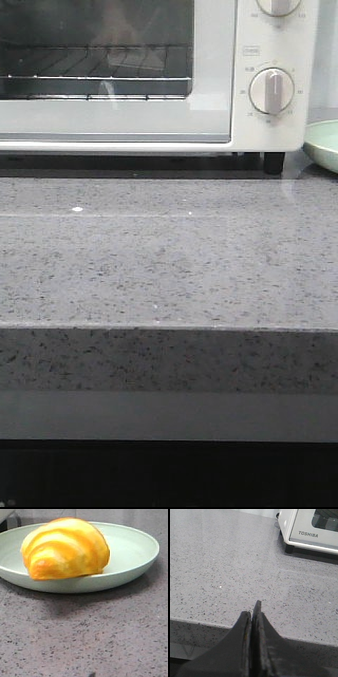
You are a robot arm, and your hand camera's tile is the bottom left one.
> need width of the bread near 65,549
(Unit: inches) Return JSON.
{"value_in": 3.1}
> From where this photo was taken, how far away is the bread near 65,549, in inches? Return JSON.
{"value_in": 11.7}
